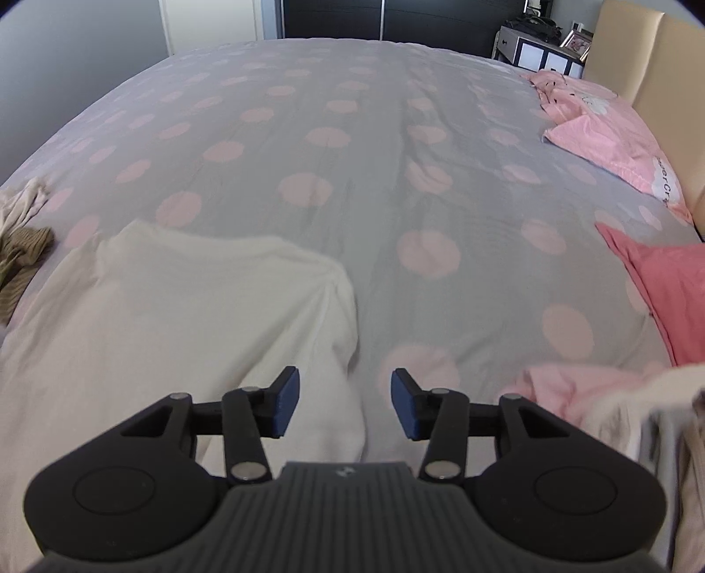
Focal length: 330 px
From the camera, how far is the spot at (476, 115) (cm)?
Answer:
The depth is 60.9 cm.
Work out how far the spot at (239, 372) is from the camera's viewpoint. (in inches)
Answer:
10.8 in or so.
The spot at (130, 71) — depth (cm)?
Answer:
Maybe 154.5 cm.
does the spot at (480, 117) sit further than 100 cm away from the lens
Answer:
nope
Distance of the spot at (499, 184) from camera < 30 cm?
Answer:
nope
